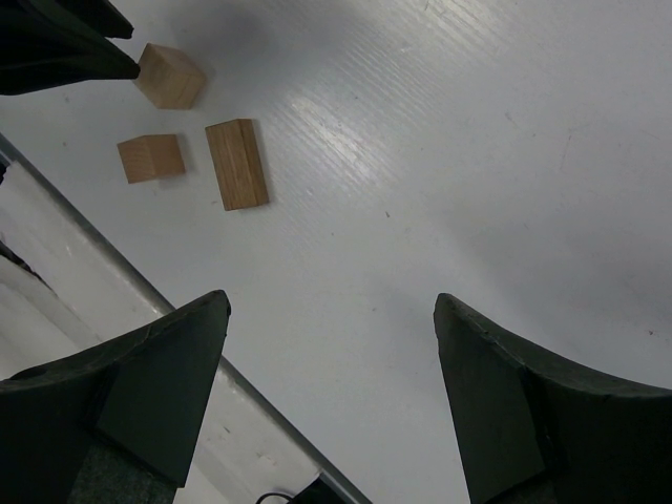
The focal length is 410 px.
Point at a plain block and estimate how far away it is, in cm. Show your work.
Location: (232, 141)
Opposite edges: (227, 121), (248, 207)
Size in the image = √((248 - 227)² + (207 - 121)²) = 89 px
Actual size ≈ 5.9 cm
Distance from the camera = focal length × actual size / size in the image = 410 × 5.9 / 89 = 27.2 cm
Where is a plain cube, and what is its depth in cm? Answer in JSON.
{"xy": [171, 81], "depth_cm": 26.6}
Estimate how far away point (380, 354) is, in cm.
29.6
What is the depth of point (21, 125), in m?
0.371
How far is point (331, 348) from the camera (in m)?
0.311
